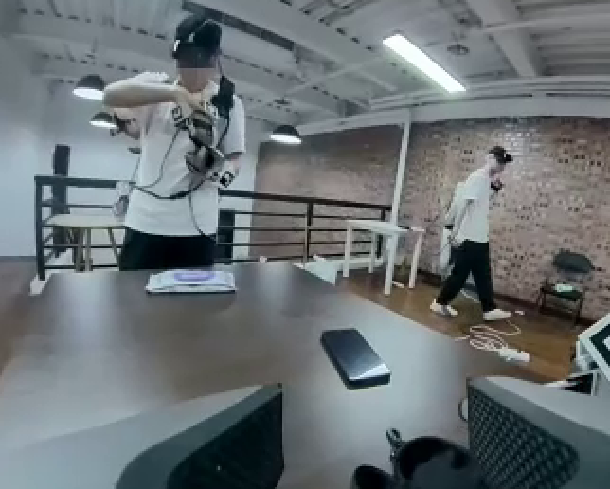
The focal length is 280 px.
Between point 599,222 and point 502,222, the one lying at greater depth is point 502,222.
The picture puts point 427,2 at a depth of 7 ft.
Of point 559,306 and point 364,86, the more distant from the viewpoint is point 364,86.
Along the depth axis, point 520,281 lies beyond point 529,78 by 2 ft.
